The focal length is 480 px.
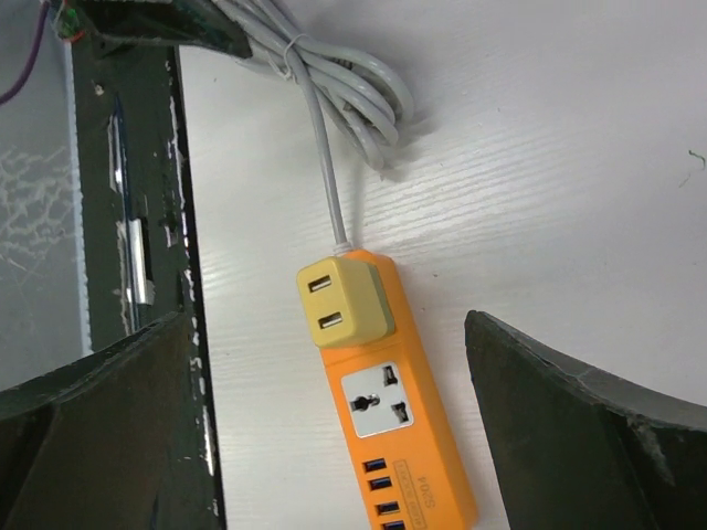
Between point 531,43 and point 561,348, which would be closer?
point 561,348

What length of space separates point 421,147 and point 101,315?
29.0cm

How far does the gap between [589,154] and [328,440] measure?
21.9 cm

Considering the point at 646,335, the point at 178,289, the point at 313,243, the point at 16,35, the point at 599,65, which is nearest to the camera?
the point at 646,335

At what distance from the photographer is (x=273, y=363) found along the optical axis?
1.038ft

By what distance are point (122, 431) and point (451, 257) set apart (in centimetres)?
20.9

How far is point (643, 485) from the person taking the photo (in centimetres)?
6.6

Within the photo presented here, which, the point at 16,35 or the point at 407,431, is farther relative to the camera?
the point at 16,35

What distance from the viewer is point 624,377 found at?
23.5 cm

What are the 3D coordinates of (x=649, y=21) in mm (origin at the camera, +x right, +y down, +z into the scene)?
(149, -123, 247)

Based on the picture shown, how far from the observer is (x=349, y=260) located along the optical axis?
0.762ft

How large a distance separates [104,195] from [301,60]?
22.0 cm

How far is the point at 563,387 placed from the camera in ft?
0.291

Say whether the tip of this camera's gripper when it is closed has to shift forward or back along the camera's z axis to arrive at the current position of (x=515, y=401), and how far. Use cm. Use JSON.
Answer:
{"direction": "back", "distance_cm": 3.8}

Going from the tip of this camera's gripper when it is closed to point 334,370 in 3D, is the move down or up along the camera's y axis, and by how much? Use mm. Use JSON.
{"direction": "down", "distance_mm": 41}

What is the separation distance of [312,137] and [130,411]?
9.86 inches

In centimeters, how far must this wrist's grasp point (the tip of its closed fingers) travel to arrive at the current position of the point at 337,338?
6.8

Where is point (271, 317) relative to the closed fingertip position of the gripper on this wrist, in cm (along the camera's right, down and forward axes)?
(-4.7, 1.8, 17.2)

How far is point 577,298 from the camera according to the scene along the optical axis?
247mm

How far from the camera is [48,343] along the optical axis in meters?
0.410

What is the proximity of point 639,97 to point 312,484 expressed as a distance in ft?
0.927

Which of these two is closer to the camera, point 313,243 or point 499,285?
point 499,285

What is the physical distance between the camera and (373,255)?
0.268m

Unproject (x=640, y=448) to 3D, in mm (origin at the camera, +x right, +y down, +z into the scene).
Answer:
(39, 25, 67)

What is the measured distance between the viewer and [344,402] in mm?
260

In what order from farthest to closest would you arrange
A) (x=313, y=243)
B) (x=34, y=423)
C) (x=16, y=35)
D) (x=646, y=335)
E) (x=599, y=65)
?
1. (x=16, y=35)
2. (x=313, y=243)
3. (x=599, y=65)
4. (x=646, y=335)
5. (x=34, y=423)

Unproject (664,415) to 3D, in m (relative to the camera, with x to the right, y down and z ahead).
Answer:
(0.046, 0.022, 0.073)
